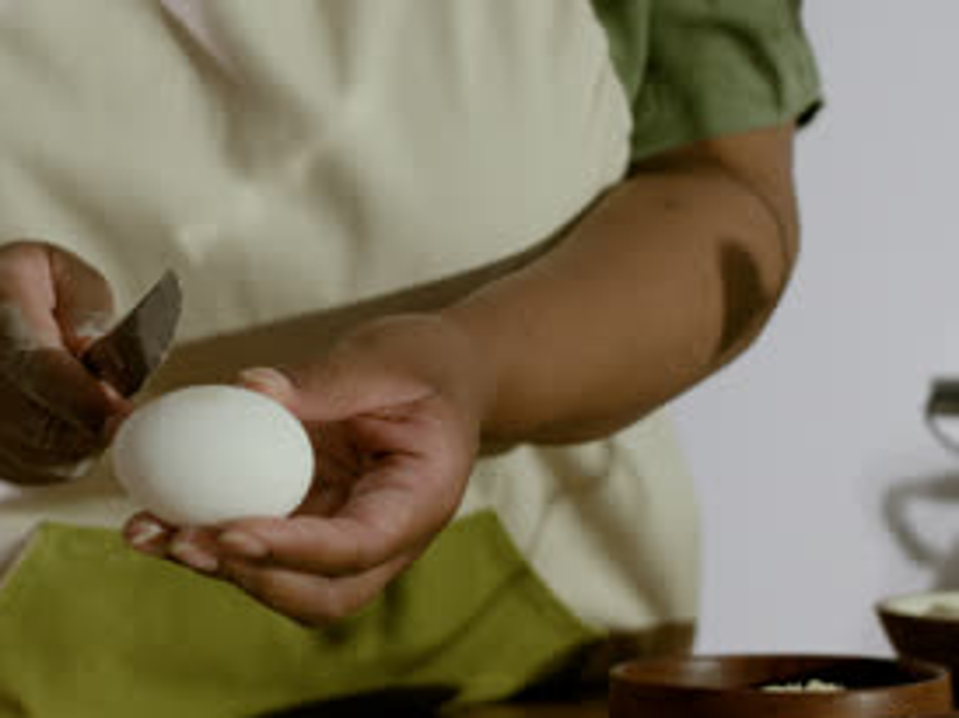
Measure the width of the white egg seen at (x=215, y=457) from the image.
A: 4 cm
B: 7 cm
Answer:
A: 4 cm
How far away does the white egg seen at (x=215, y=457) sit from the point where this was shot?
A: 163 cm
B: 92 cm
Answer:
B: 92 cm
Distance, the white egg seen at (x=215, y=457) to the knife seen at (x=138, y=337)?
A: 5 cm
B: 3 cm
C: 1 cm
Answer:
A: 5 cm
